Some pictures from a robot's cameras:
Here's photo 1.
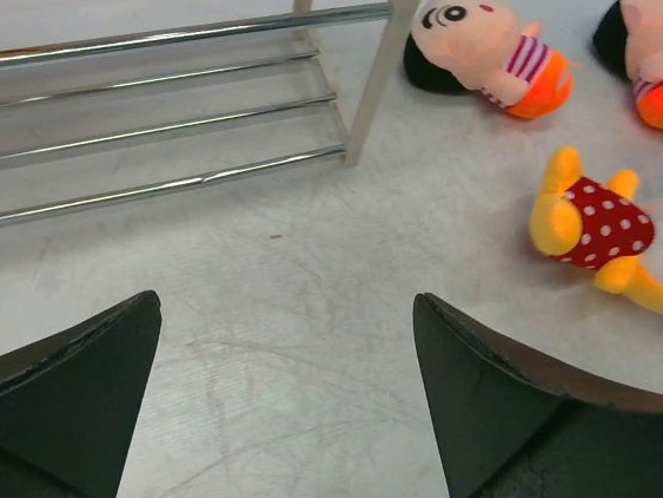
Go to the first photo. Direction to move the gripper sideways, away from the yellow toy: left.
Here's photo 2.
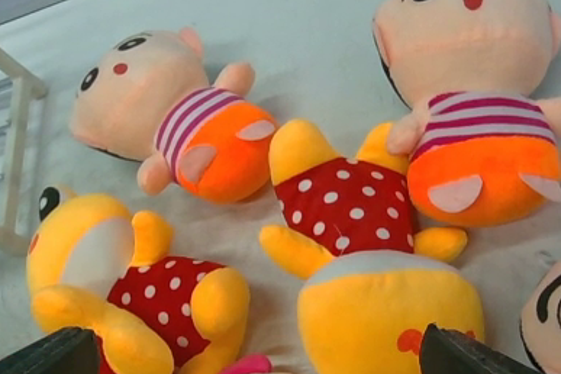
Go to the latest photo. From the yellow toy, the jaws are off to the left as seen in the photo.
